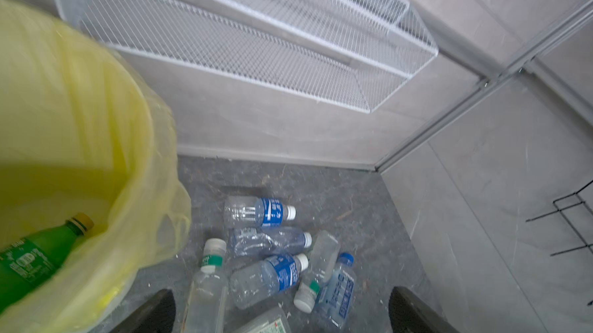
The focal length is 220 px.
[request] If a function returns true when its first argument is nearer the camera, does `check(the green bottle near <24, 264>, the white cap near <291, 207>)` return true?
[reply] Yes
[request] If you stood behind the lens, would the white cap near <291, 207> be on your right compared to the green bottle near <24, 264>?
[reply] Yes
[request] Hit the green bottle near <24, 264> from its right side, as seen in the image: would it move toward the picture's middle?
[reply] No
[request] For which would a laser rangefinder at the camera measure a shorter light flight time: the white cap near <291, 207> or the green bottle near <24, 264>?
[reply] The green bottle
